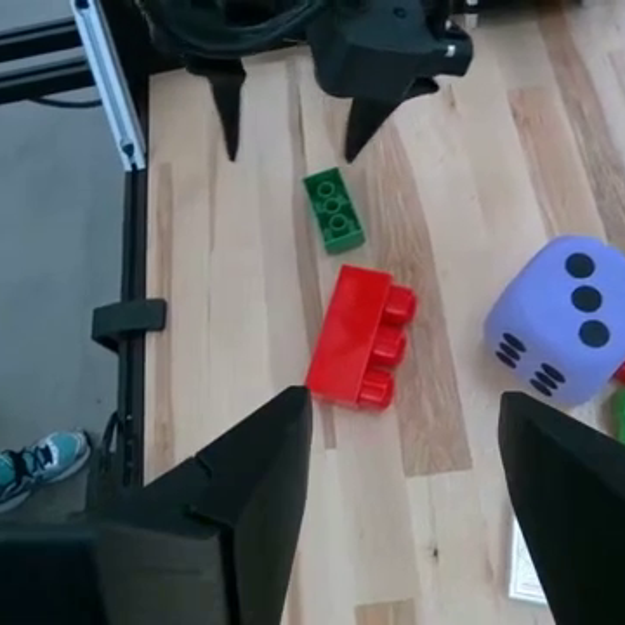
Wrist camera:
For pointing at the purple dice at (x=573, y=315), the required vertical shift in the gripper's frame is down.
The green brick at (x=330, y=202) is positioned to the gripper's left.
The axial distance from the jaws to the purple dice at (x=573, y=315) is 21 cm.
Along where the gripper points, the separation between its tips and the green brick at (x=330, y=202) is 35 cm.
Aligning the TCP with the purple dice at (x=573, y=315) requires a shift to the right.
